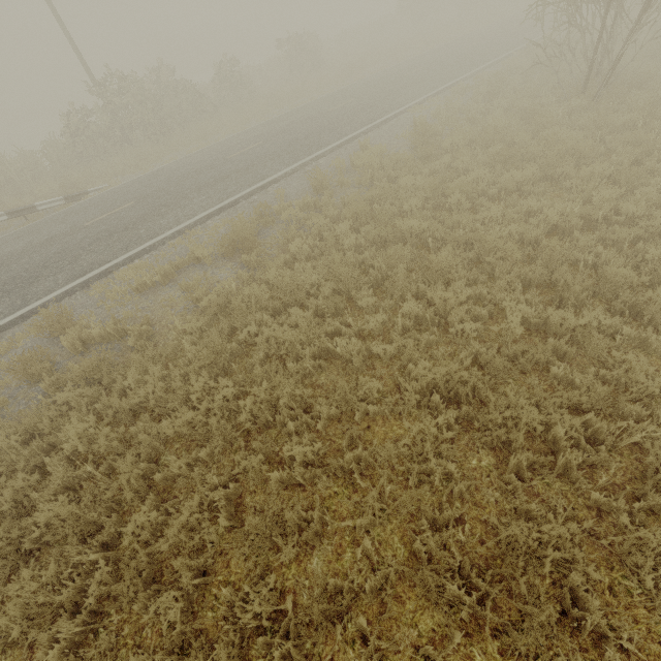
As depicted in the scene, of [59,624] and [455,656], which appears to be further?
[59,624]

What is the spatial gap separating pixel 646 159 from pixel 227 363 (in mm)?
10029

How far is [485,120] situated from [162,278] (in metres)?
11.6

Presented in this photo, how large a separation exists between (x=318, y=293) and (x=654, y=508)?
5250mm

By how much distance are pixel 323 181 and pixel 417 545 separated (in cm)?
899

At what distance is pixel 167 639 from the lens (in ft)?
10.0

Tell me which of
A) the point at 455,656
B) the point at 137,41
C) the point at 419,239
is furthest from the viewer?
the point at 137,41

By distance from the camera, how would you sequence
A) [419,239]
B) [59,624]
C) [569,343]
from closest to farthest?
[59,624]
[569,343]
[419,239]

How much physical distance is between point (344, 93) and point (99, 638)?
864 inches

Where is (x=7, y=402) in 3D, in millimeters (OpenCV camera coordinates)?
(-5833, 1297, 5973)

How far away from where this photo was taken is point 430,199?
26.5 feet

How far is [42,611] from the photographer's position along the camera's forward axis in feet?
12.1

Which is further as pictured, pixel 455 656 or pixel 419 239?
pixel 419 239

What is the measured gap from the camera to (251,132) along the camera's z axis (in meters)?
15.9

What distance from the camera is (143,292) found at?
779cm

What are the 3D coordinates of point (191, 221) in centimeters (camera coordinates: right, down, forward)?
(-414, -325, 985)

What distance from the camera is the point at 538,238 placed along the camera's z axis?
246 inches

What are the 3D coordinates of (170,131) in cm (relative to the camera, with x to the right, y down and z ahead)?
(-949, -1182, 1966)

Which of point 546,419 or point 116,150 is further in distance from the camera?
point 116,150

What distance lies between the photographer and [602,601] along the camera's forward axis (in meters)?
2.90

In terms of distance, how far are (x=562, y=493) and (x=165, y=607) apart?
4304 mm

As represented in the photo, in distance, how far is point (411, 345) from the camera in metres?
4.75
